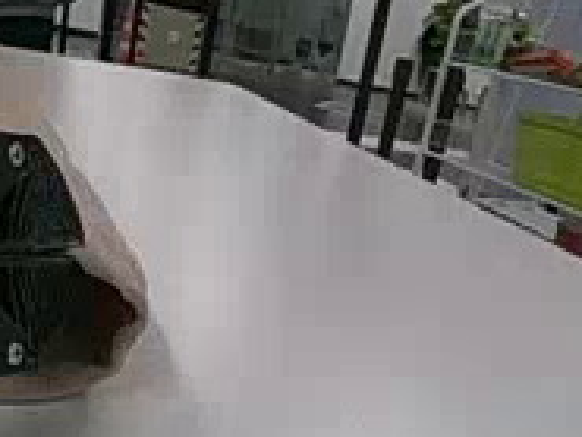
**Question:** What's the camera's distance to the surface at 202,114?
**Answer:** About 79.3 cm.

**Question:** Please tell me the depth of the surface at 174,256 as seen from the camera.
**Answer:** About 34.1 cm.

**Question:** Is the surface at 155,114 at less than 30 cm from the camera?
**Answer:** No.

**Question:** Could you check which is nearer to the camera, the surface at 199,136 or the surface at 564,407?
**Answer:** The surface at 564,407.

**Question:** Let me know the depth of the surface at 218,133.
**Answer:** About 69.7 cm.

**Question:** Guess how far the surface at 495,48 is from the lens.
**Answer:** About 197.5 cm.

